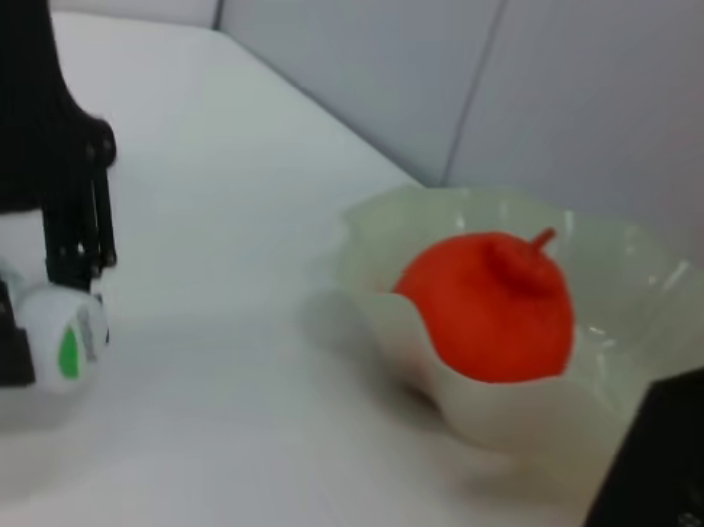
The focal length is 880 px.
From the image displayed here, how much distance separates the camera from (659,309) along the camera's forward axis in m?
0.471

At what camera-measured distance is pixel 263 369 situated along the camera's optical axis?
0.390 metres

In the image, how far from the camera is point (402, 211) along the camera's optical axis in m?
0.461

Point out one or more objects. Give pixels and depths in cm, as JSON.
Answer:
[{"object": "bottle", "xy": [63, 336], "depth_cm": 28.4}, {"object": "orange", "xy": [491, 308], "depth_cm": 38.2}, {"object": "pen holder", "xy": [684, 498], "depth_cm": 22.8}, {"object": "fruit plate", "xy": [656, 280], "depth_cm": 47.8}]

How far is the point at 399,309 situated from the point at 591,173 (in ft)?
0.794

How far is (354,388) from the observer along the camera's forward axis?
39.5 centimetres

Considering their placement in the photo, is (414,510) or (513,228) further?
(513,228)

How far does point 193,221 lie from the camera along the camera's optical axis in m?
0.506

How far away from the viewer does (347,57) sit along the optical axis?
74.1cm

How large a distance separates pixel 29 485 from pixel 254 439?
8.7 centimetres

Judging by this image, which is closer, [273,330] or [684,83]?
[273,330]

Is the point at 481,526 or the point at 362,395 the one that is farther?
the point at 362,395

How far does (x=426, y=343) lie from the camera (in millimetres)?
341

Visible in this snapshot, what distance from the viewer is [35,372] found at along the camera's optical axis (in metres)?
0.281

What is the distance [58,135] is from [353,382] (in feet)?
0.603

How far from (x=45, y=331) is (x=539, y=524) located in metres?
0.198

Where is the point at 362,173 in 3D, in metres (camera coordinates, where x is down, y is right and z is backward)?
(-0.066, 0.008, -0.646)

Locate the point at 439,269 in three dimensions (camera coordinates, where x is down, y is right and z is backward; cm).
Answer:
(0.3, 3.9, -39.2)
